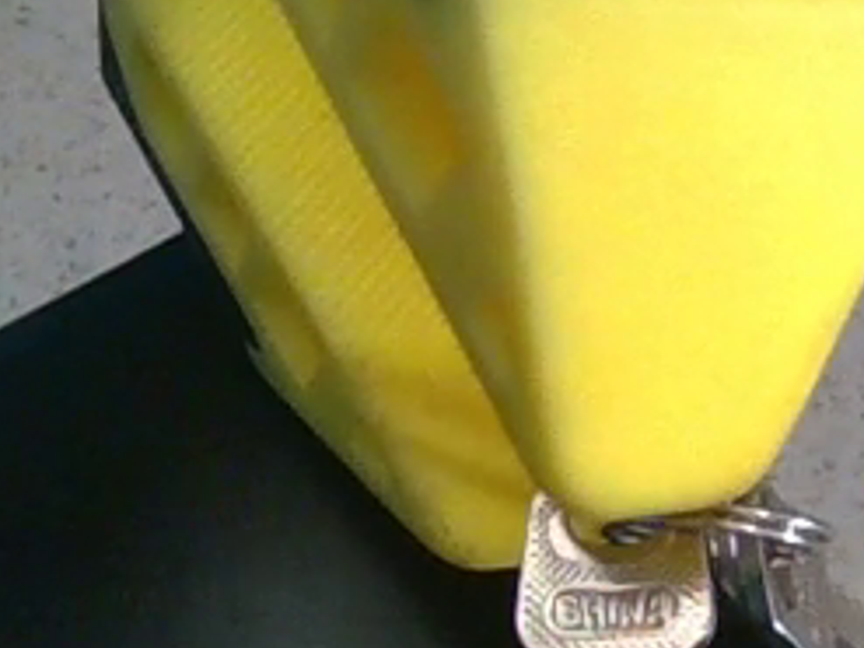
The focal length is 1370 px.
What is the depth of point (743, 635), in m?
0.102
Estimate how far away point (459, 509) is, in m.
0.105
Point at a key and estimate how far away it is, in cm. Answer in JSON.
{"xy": [613, 614], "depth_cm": 9.5}
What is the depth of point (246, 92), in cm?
11.4
